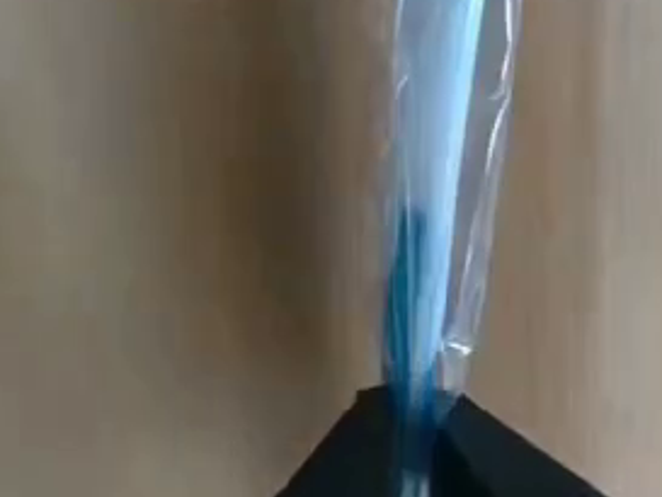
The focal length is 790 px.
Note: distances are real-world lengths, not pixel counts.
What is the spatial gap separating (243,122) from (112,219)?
21 millimetres

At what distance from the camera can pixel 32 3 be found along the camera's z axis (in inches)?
3.49

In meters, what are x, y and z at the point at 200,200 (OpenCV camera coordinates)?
(-0.017, -0.006, 0.101)

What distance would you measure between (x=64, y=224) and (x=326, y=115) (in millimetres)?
36

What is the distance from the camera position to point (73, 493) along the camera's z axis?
11.5 centimetres

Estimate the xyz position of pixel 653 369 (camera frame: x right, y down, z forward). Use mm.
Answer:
(54, 20, 129)

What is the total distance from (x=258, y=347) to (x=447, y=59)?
4.7 centimetres

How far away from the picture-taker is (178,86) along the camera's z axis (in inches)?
3.76

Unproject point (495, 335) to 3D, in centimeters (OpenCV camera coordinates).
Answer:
(2.5, 1.3, 11.9)

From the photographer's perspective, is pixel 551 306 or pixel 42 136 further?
pixel 551 306

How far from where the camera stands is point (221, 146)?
99 mm

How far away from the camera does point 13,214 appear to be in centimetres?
9.7

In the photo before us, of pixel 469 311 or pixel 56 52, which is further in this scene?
pixel 469 311

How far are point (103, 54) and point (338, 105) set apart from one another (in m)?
0.029

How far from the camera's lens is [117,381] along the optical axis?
0.109 m

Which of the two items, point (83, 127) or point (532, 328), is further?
point (532, 328)

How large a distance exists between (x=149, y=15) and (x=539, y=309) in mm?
70

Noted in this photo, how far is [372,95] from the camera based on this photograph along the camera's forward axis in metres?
0.101

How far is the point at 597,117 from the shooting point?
0.356 ft

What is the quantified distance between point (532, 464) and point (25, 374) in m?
0.068

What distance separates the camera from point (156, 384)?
0.111 metres
